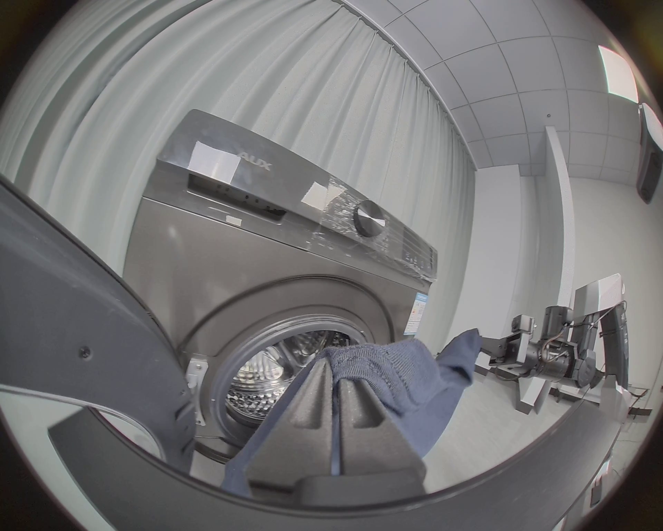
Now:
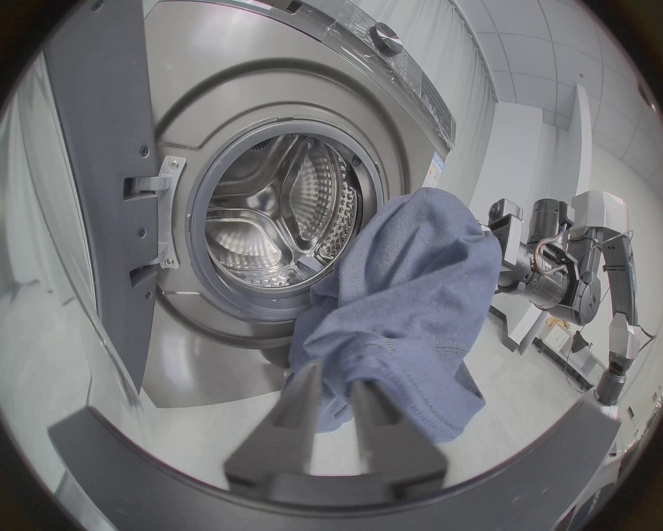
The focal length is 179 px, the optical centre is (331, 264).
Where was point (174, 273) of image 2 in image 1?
[201, 428]
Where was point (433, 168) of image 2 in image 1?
[416, 306]
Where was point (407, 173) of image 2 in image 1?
[391, 326]
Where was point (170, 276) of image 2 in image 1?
[198, 429]
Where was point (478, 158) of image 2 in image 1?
[464, 234]
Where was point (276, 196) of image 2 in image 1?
hidden
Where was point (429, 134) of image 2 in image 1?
[411, 284]
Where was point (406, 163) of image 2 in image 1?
[390, 318]
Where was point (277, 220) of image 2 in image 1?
[278, 345]
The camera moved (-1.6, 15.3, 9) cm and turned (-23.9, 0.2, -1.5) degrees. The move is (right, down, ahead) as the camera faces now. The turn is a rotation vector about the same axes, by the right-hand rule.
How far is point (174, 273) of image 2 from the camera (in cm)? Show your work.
In image 1: (201, 428)
Lens distortion: too large to triangulate
Depth ≈ 18.7 cm
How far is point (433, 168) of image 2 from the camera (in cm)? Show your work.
In image 1: (416, 306)
Lens distortion: too large to triangulate
Depth ≈ 34.7 cm
